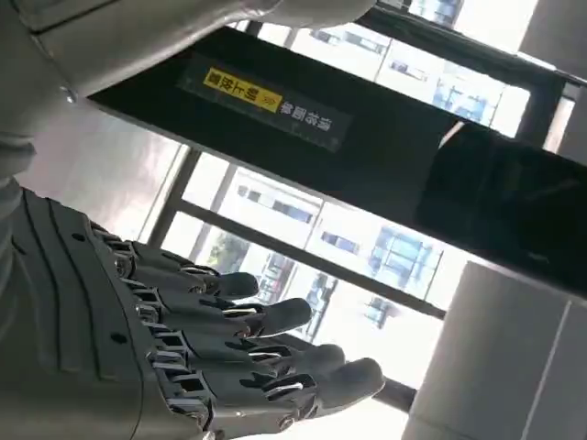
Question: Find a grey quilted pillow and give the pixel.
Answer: This image doesn't seem to have a grey quilted pillow in it.

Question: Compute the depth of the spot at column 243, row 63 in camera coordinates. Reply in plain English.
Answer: The spot at column 243, row 63 sits 45.8 centimetres from the camera.

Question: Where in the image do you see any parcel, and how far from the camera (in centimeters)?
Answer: No parcel in view, so I can't say.

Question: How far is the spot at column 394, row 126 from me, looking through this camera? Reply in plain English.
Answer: The camera is separated from the spot at column 394, row 126 by 45.1 centimetres.

